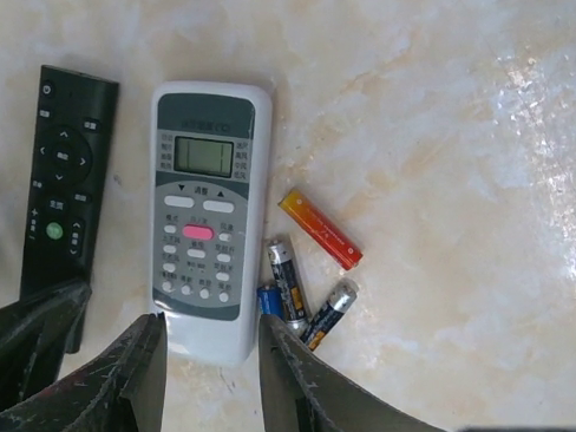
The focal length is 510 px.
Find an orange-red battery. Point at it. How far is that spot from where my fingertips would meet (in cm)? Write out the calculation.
Where the fingertips would meet: at (208, 322), depth ≈ 14.9 cm
Orange-red battery: at (296, 205), depth ≈ 22.6 cm
Forward = object depth - fingertip depth = 22.6 - 14.9 = 7.7 cm
Right of the fingertips ≈ 3.7 cm
Down from the fingertips ≈ -4.0 cm
Straight-line distance = sqrt(forward^2 + right^2 + down^2) = sqrt(7.7^2 + 3.7^2 + (-4.0)^2) = 9.4 cm
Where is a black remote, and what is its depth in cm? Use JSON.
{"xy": [77, 97], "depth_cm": 24.1}
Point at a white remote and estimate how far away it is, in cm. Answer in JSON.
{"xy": [209, 115], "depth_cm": 21.9}
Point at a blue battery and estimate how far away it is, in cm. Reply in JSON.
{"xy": [268, 294], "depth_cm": 24.1}
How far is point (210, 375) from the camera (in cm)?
27.5
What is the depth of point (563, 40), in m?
0.185
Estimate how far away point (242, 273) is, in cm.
23.4
